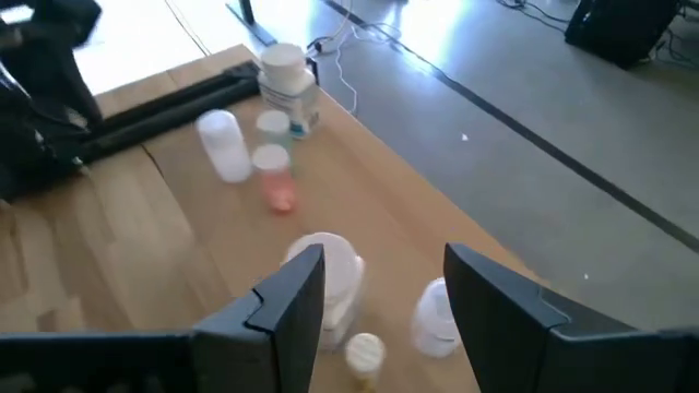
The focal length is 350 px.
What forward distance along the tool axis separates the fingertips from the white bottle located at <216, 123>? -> 0.199 m
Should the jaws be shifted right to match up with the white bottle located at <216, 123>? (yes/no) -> no
